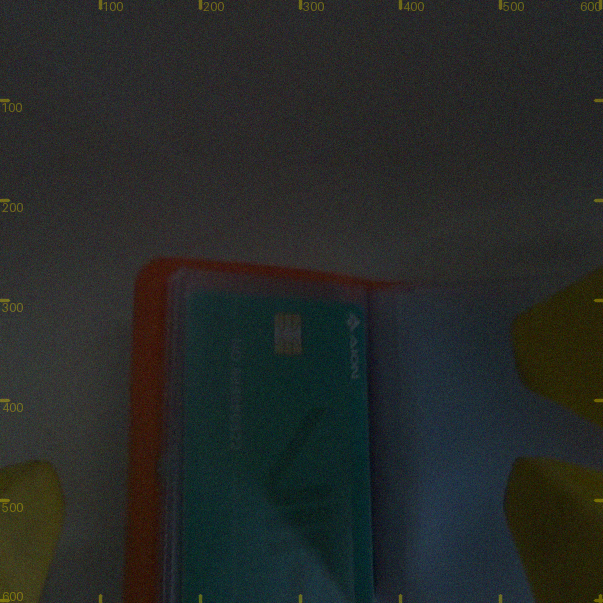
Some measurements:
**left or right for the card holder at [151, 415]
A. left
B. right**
A.

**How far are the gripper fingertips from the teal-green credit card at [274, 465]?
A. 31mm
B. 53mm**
A.

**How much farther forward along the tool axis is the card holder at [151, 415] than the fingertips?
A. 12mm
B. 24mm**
B.

